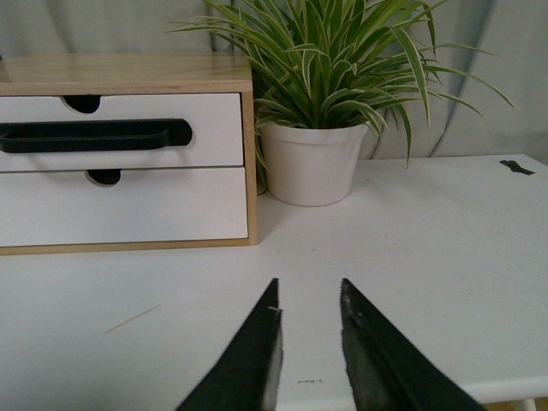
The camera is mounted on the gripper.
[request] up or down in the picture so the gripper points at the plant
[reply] Up, in the camera frame.
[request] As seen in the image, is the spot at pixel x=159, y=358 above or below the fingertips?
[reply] The spot at pixel x=159, y=358 appears below the fingertips in the image.
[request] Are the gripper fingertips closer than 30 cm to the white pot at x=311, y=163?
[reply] no
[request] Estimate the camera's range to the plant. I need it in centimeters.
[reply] 41.3 cm or so.
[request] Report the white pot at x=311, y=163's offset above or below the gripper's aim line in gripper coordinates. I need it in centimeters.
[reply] Go 11.8 cm down.
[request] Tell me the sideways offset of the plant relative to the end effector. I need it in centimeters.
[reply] Best guess: 4.9 cm right.
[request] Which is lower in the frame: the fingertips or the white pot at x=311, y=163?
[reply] In the frame, the fingertips appear lower than the white pot at x=311, y=163.
